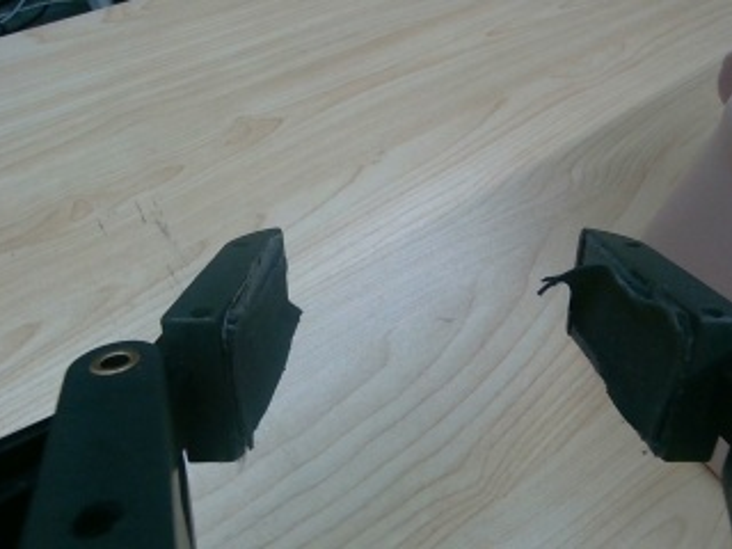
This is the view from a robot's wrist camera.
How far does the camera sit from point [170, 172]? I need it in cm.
28.9 cm
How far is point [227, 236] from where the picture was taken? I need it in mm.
264 mm
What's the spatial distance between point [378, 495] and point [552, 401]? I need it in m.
0.085 m
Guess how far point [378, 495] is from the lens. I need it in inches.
7.7 in
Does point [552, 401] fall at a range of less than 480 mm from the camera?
yep
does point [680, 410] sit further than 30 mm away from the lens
yep
